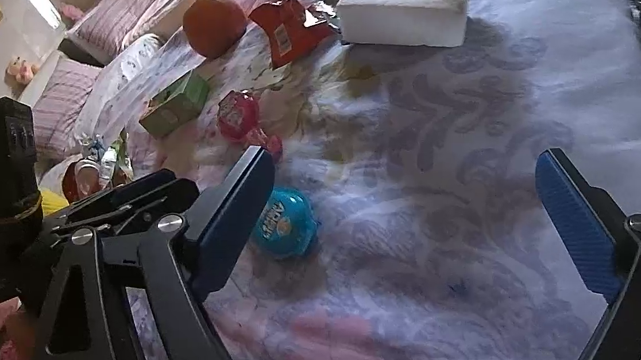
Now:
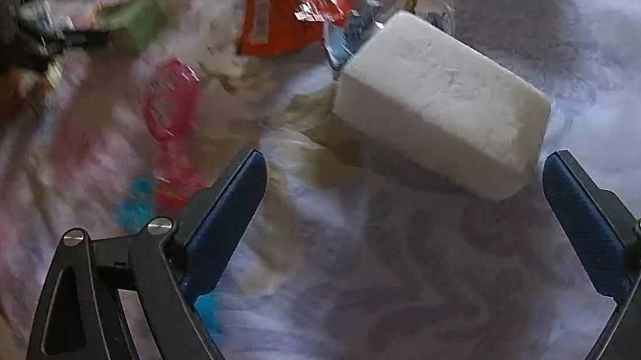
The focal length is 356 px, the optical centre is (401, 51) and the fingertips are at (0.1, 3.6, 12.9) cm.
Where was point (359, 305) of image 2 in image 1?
[403, 148]
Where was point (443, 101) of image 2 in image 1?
out of view
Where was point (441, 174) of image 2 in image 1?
[420, 45]
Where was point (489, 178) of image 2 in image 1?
[444, 28]
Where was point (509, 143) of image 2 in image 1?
[442, 0]
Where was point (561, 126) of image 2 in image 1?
out of view
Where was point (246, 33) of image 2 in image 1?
[275, 54]
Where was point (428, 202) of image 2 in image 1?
[420, 68]
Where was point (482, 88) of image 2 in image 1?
out of view
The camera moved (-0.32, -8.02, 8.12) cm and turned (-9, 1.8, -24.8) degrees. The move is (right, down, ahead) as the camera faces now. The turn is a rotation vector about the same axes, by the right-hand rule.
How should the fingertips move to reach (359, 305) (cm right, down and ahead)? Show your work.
Same point in image 1: (403, 148)
Lens distortion: too large to triangulate
Estimated depth: about 10.7 cm
Right of the camera: about -1.5 cm
Down from the camera: about 9.4 cm
Offset = (right, down, depth) - fingertips = (-1.5, 9.4, 10.7) - (0.1, 3.6, 12.9) = (-1.6, 5.8, -2.2) cm
Between the fingers? no
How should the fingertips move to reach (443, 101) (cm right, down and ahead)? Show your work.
Same point in image 1: out of view, so can't triangulate
Estimated depth: about 12.5 cm
Right of the camera = (x - centre x) * depth / focal length = (443 - 401) * 12.5 / 356 = 1.5 cm
Down from the camera = (y - centre y) * depth / focal length = (101 - 51) * 12.5 / 356 = 1.8 cm
Offset = (right, down, depth) - fingertips = (1.5, 1.8, 12.5) - (0.1, 3.6, 12.9) = (1.4, -1.8, -0.4) cm
Between the fingers? no
